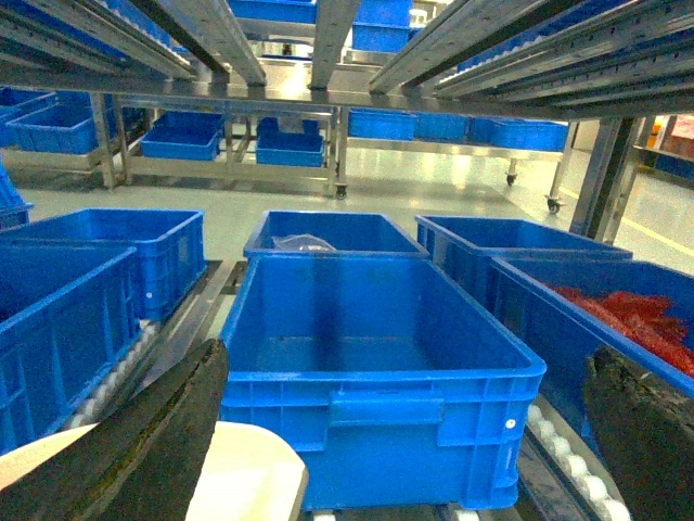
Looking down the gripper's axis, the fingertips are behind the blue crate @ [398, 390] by 0.213 meters.
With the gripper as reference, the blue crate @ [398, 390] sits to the right.
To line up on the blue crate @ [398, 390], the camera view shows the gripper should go down.
